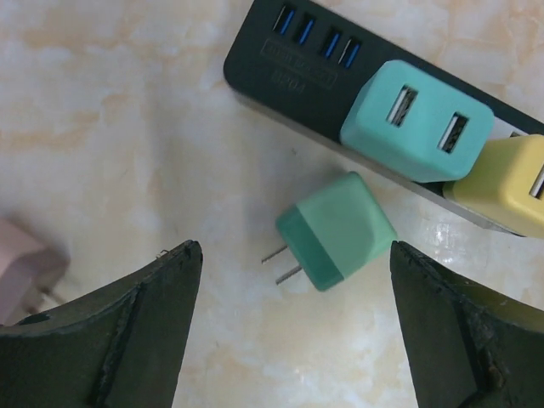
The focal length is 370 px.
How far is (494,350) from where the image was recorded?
0.070 meters

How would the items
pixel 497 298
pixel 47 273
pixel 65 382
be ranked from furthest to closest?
pixel 47 273 → pixel 497 298 → pixel 65 382

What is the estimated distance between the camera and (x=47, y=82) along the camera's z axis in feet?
0.634

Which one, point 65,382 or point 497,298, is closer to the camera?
point 65,382

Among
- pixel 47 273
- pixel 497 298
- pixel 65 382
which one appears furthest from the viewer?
pixel 47 273

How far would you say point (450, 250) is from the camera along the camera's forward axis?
0.614ft

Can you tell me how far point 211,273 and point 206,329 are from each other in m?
0.031

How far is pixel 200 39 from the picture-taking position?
186 mm

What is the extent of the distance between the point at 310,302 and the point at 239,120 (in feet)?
0.335

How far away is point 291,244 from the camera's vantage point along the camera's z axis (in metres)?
0.166

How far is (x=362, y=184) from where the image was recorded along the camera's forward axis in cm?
16.3

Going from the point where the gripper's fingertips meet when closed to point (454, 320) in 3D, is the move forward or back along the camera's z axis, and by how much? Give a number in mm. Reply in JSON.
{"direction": "back", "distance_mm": 62}

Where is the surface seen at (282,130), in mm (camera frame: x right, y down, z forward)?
(6, -37, 188)

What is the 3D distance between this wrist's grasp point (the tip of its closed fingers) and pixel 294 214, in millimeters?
22

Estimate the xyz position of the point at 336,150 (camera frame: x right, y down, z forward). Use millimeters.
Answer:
(32, -26, 179)

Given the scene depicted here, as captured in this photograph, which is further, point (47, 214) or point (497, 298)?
point (47, 214)

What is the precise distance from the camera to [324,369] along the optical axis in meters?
0.197

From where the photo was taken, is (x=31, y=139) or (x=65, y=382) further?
(x=31, y=139)

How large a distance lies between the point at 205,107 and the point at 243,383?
0.149 metres

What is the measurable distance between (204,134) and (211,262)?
0.066m

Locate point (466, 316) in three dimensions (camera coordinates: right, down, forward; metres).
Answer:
(0.045, 0.026, 0.081)

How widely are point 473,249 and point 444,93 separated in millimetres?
111

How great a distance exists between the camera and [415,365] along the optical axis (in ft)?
0.381

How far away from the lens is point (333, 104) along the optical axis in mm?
155

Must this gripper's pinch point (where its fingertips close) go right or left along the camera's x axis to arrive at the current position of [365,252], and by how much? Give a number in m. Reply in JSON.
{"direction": "right", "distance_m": 0.033}

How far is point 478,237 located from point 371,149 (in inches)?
3.96

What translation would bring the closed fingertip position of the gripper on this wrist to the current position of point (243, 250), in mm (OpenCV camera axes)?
(-24, 5, 45)
